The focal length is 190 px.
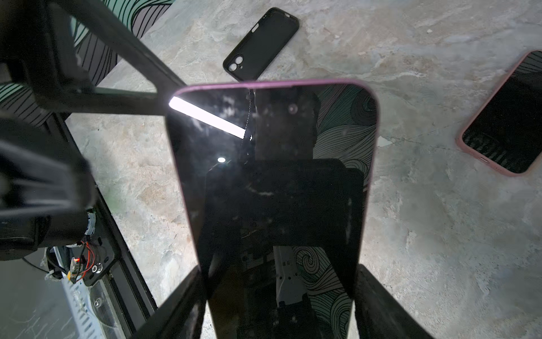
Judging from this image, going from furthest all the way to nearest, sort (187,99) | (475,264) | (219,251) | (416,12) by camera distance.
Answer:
1. (416,12)
2. (475,264)
3. (219,251)
4. (187,99)

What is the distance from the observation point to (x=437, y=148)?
250 millimetres

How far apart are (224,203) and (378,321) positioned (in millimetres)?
67

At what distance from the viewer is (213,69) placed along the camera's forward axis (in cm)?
37.7

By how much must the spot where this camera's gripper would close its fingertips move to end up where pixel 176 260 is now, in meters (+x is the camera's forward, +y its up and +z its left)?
(0.206, -0.087, 0.159)

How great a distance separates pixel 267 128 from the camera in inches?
2.51

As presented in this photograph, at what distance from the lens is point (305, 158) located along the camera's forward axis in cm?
6.7

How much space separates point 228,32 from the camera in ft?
1.281

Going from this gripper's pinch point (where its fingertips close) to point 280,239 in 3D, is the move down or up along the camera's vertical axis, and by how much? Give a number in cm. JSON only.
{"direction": "up", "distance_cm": 2.2}

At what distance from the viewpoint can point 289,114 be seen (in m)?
0.062

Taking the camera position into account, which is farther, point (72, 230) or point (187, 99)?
point (72, 230)

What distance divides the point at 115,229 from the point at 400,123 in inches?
19.62

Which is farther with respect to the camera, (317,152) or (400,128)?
(400,128)

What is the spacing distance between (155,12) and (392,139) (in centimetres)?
61.5

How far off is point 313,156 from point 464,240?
0.268 meters

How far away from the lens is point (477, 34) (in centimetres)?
27.1

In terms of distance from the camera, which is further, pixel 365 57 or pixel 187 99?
pixel 365 57

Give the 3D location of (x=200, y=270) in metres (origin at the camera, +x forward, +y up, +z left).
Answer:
(0.085, -0.043, 0.035)

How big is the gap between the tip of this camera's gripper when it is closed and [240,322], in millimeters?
30

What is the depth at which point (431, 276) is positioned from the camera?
0.220m

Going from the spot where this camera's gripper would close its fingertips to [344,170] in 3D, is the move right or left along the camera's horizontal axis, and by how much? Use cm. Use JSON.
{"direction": "right", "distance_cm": 2.5}

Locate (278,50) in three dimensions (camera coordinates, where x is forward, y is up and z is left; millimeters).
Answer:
(346, 197, 1)

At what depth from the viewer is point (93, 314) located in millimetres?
308

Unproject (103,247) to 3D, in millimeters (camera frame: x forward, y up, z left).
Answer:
(326, -128, 300)

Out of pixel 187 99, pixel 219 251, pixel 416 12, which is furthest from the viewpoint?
pixel 416 12

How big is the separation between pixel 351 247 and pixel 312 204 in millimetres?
25

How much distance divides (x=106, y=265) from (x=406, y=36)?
1.944 feet
